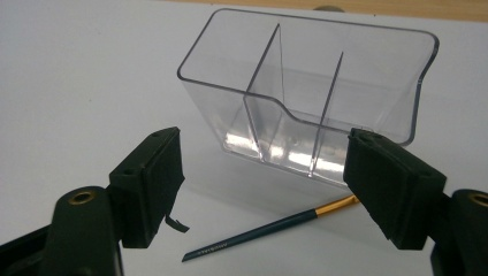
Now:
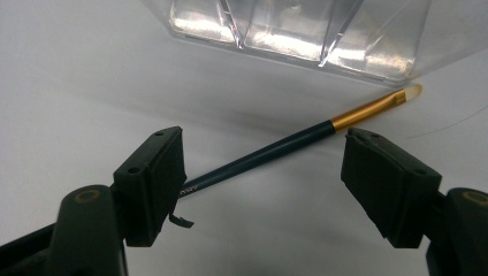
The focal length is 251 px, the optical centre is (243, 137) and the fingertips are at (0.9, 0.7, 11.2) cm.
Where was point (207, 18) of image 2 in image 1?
[244, 140]
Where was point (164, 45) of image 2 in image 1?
[217, 155]
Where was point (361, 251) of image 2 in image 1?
out of view
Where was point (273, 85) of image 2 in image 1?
[281, 185]
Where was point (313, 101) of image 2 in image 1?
[305, 197]
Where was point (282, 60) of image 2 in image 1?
[287, 170]
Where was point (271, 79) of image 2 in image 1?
[280, 181]
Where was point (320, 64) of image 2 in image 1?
[309, 175]
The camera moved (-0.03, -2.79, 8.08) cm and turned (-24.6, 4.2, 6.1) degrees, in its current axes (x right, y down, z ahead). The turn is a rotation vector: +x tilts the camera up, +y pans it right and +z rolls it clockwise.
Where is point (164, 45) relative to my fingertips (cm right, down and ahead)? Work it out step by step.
In image 1: (217, 155)
Lens distortion: small
With the camera's turn undone = (217, 155) rotated by (24.6, -4.2, -6.1) degrees = (192, 47)
Disparity in x = 192 - 164 = 28 px
Pixels from centre = 192 - 243 = -51 px
Depth = (focal length × move right - pixels from centre × move ahead) / disparity = (251 × (-0.03) - (-51) × 8.08) / 28 = (-7.53 - (-412.08)) / 28 = 404.55 / 28 = 14.4 cm
Right of the camera = (x - centre x) × depth / focal length = (164 - 243) × 14.4 / 251 = -4.5 cm
Down from the camera = (y - centre y) × depth / focal length = (45 - 137) × 14.4 / 251 = -5.3 cm
Offset = (right, down, depth) - fingertips = (-4.5, -5.3, 14.4) - (0.9, 0.7, 11.2) = (-5.4, -6.0, 3.2) cm
Between the fingers? no
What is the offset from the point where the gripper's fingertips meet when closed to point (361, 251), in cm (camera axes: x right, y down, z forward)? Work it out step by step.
In image 1: out of view, so can't triangulate
Depth ≈ 12.3 cm
Right of the camera = (x - centre x) × depth / focal length = (361 - 243) × 12.3 / 251 = 5.8 cm
Down from the camera = (y - centre y) × depth / focal length = (251 - 137) × 12.3 / 251 = 5.6 cm
Offset = (right, down, depth) - fingertips = (5.8, 5.6, 12.3) - (0.9, 0.7, 11.2) = (4.9, 4.9, 1.1) cm
Between the fingers? no
